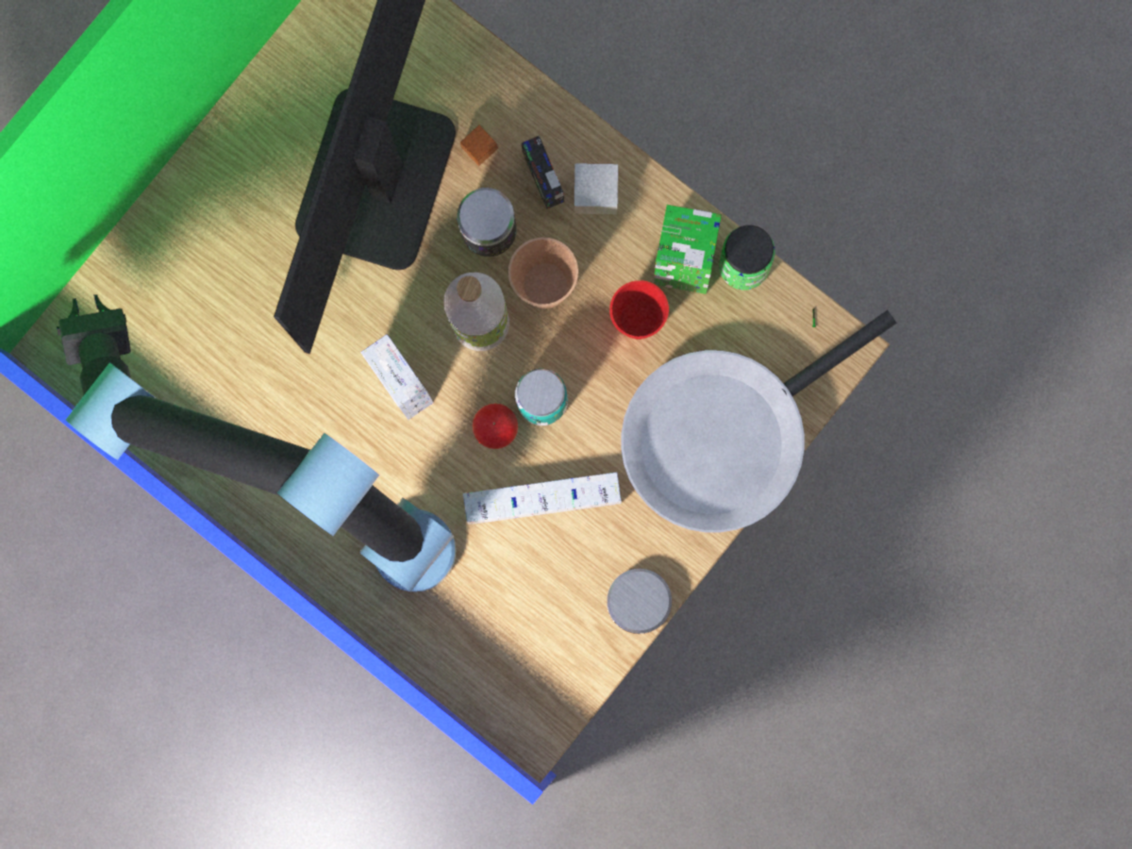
I'd like to know the width of the can seen at (639, 601).
1. 0.15 m
2. 0.08 m
3. 0.29 m
2
Tell me the distance from the viewpoint to the cup seen at (639, 309).
1. 9.68 m
2. 5.89 m
3. 3.59 m
4. 15.89 m
3
